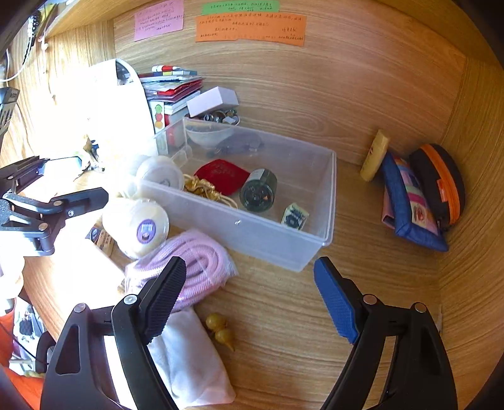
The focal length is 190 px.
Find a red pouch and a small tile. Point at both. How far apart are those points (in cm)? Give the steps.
Red pouch: at (222, 175), depth ≈ 27.9 cm
Small tile: at (294, 216), depth ≈ 22.3 cm
Gap in the image plane ≈ 10.9 cm
Depth gap = 27.9 - 22.3 = 5.6 cm
Total distance = √(gap in the image plane² + depth gap²) = √(10.9² + 5.6²) = 12.3 cm
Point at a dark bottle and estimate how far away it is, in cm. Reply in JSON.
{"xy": [258, 191], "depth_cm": 22.1}
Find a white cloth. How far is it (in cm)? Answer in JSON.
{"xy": [189, 356], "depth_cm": 11.8}
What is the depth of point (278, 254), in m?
0.188
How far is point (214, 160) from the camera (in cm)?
32.0
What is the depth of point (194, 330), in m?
0.141
